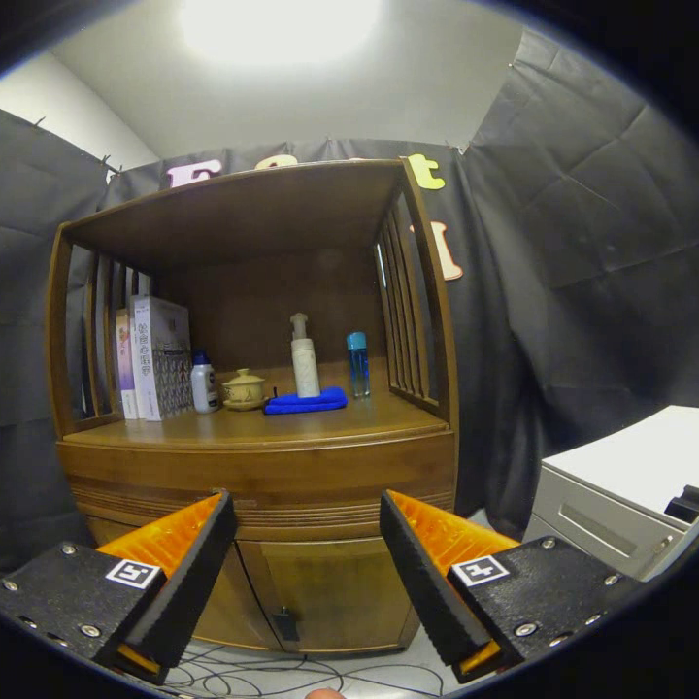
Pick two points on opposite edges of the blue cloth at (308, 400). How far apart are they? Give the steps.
Actual span ~ 13.2 cm
Endpoints: (265, 406), (345, 396)
Apparent span = sqrt((345 - 265)**2 + (406 - 396)**2) = 81 px
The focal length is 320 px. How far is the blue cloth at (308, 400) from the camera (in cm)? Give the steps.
Depth = focal length * actual span / apparent span = 320 * 13.2 / 81 = 52.1 cm
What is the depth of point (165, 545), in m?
0.090
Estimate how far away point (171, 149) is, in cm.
170.3
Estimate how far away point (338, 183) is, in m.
0.376
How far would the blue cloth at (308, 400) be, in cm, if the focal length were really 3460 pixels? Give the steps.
Depth = focal length * actual span / apparent span = 3460 * 13.2 / 81 = 563.9 cm
